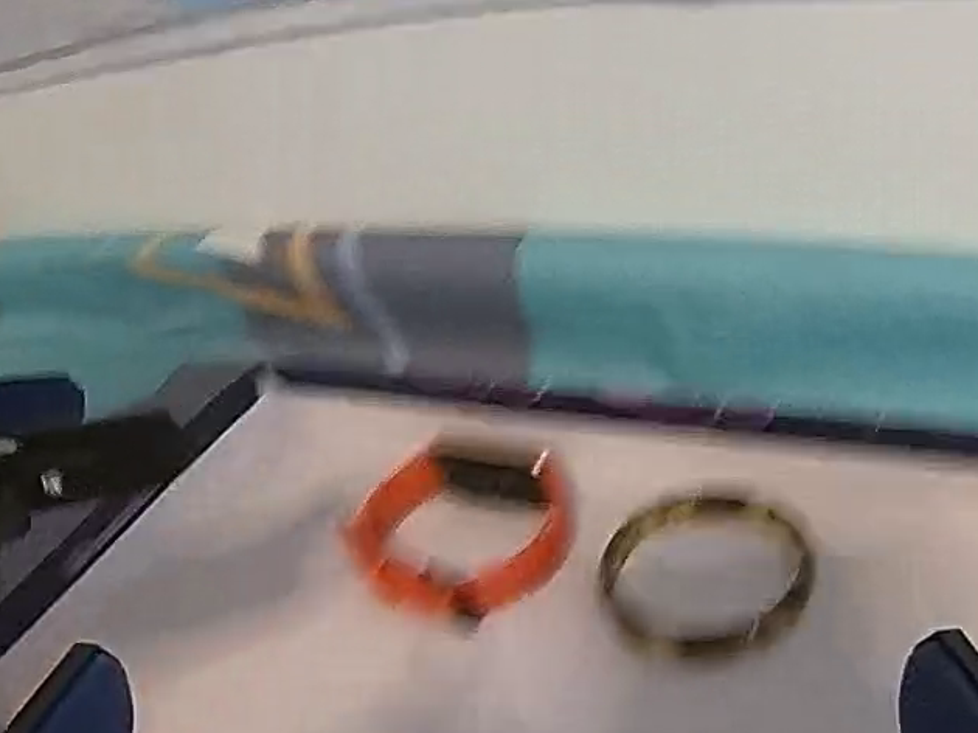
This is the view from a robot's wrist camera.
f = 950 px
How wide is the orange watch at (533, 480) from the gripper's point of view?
68 mm or so.
